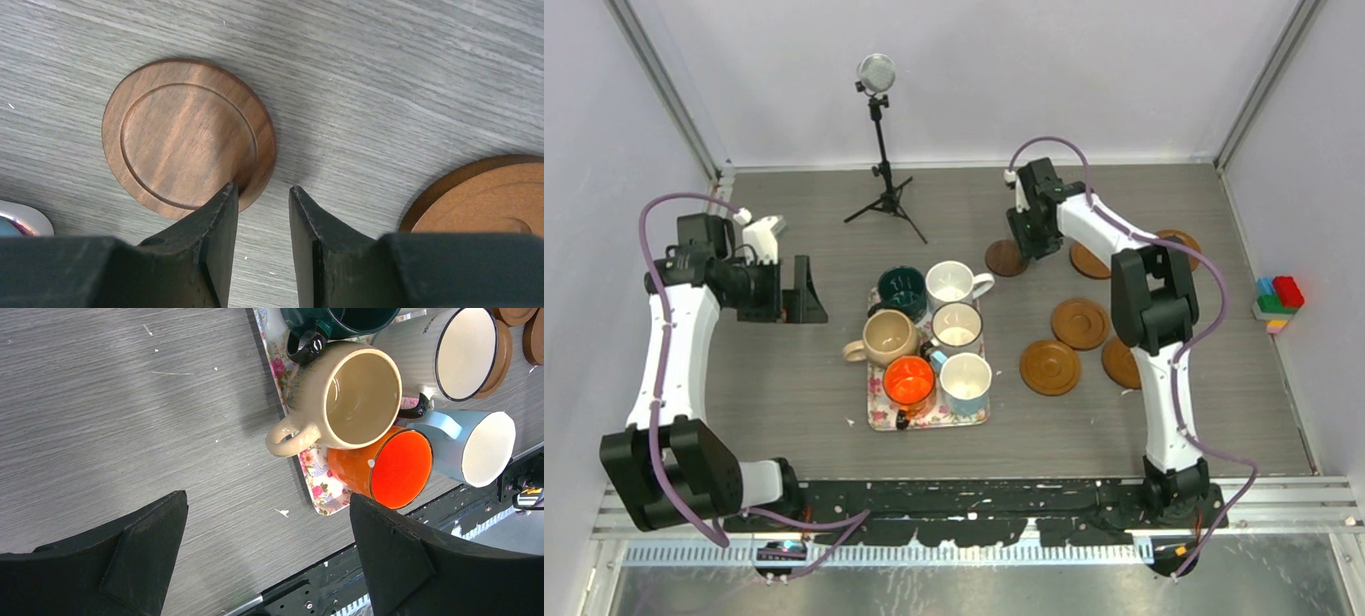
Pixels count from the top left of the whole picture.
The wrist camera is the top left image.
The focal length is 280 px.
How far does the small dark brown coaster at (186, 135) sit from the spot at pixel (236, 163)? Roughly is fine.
~3 cm
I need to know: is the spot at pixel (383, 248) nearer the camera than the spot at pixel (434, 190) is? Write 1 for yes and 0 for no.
1
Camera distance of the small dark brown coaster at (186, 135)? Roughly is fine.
~14 cm
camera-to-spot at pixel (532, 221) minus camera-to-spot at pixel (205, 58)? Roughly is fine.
~2 cm
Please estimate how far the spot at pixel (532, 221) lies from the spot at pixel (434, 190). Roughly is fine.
~6 cm
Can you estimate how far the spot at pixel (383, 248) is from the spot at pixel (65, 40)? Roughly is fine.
~16 cm
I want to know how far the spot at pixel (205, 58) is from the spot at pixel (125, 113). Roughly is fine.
~5 cm
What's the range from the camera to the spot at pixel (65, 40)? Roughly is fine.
~13 cm
